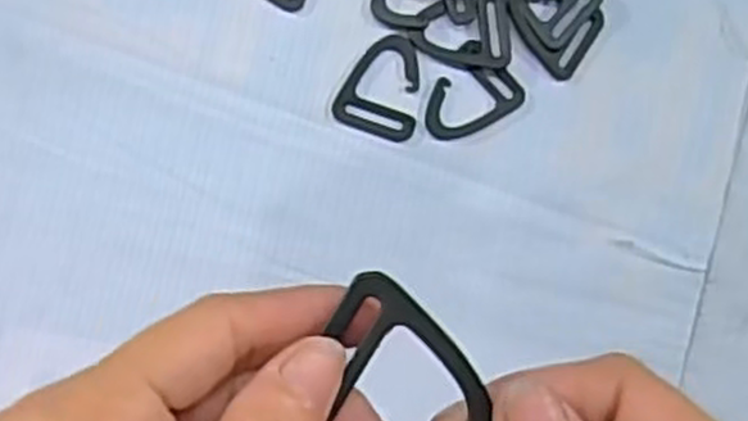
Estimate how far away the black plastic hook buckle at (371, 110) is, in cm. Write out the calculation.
Endpoints: (391, 34), (391, 142)
Actual size ≈ 4.7 cm
Size in the image = 142 - 34 = 108 px
Focal length ≈ 960 px
Distance from the camera = focal length * actual size / size in the image = 960 * 4.7 / 108 = 41.8 cm
